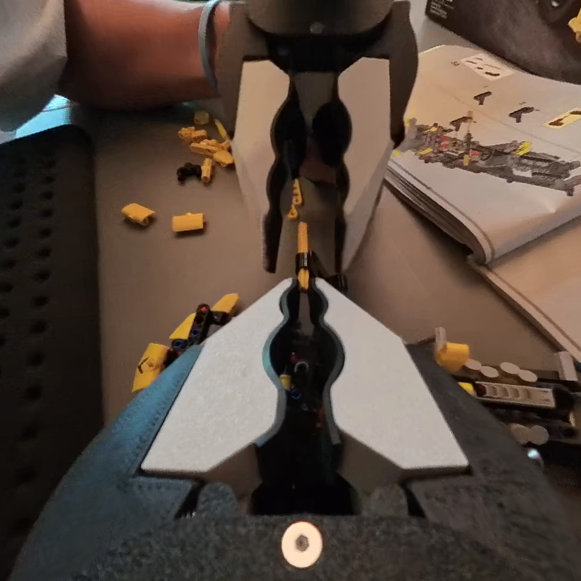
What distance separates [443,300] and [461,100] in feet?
0.761

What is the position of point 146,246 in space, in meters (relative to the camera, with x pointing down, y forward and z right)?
(-0.033, 0.270, -0.112)

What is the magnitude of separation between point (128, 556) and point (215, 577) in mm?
13

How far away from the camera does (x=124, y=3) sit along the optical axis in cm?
32.3

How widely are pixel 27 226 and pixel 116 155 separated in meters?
0.118

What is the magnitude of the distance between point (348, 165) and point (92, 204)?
241mm

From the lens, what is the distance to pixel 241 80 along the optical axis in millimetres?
170

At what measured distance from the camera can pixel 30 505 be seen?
153mm

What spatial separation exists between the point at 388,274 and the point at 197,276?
0.447ft

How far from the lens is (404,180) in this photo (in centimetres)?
26.5

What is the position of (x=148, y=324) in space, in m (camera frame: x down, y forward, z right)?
(0.024, 0.228, -0.095)

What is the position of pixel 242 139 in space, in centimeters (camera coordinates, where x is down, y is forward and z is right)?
(-7.0, 16.4, -2.2)

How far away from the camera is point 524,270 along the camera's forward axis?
211 mm

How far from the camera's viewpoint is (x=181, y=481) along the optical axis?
0.200 feet

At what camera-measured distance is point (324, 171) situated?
0.235 m

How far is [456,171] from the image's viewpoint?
0.854 feet

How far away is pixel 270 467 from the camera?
0.071 metres

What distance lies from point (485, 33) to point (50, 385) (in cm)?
51.4
